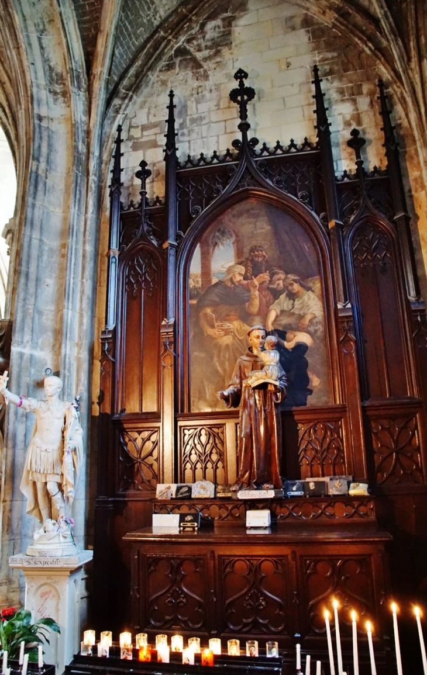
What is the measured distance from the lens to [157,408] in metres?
7.25

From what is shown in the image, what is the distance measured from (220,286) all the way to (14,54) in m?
4.66

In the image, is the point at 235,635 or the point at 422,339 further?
the point at 422,339

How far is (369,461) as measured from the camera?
6.48 metres

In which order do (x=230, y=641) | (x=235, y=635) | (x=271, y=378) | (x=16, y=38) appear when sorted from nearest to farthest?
(x=230, y=641)
(x=235, y=635)
(x=271, y=378)
(x=16, y=38)

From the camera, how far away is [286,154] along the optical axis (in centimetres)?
784

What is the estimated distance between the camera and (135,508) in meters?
6.98

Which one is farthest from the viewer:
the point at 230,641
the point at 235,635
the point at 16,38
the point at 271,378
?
the point at 16,38

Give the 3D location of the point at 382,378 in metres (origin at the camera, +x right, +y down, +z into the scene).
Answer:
(2.13, 0.52, 6.75)

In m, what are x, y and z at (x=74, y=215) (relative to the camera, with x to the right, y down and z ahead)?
(-2.04, -1.79, 7.87)

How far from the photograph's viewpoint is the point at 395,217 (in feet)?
23.3

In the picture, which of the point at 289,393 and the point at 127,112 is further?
the point at 127,112

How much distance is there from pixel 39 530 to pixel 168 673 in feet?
11.2

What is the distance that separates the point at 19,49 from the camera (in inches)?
313

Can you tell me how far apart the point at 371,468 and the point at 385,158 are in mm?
4340

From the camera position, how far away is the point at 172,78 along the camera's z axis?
9.01m

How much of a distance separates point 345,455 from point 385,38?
607cm

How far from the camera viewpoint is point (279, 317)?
7270mm

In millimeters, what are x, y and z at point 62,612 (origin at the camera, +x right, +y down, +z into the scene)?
(-1499, 2736, 5340)

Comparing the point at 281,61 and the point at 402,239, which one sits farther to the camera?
the point at 281,61

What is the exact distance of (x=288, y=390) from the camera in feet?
22.7

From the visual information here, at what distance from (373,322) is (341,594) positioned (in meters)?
3.39

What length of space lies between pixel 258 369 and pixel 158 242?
2619 mm
